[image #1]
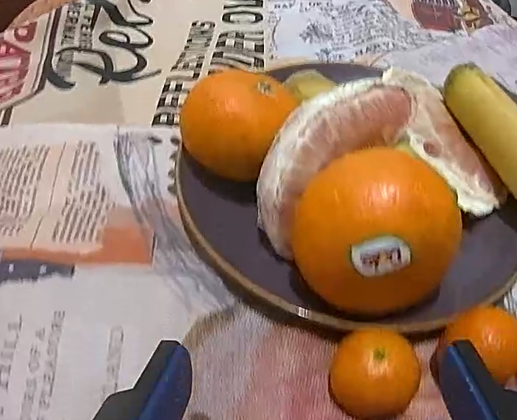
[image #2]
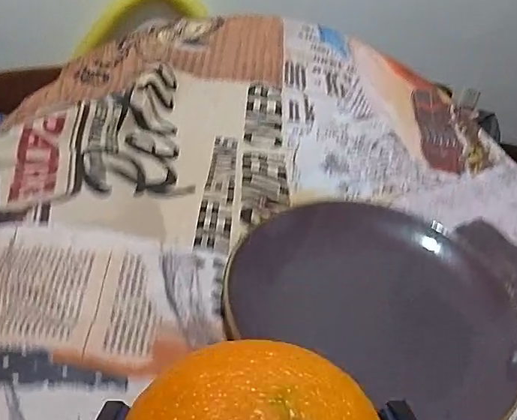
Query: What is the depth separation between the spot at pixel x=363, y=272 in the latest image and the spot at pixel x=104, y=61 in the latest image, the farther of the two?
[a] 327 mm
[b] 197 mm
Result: a
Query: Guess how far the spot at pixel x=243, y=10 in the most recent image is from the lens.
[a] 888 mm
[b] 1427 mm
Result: b
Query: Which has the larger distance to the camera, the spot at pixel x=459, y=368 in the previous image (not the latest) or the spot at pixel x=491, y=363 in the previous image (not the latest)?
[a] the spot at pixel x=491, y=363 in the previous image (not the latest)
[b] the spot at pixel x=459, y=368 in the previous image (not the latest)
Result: a
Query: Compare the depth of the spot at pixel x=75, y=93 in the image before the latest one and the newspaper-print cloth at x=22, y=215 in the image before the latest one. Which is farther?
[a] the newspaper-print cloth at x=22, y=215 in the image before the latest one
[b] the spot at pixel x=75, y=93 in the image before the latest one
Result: b
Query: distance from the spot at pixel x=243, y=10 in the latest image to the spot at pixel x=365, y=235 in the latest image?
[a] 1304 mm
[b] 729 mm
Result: a
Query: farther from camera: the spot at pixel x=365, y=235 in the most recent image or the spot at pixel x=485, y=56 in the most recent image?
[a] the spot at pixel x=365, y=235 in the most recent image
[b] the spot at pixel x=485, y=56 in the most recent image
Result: b
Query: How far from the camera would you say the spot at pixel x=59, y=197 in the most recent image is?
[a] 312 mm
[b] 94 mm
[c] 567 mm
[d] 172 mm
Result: a
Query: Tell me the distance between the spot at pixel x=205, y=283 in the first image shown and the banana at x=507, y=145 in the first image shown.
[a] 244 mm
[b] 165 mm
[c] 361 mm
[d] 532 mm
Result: b
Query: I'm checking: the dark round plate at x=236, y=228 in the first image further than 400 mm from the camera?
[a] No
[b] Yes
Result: a
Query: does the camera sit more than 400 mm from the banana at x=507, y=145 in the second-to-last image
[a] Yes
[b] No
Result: b
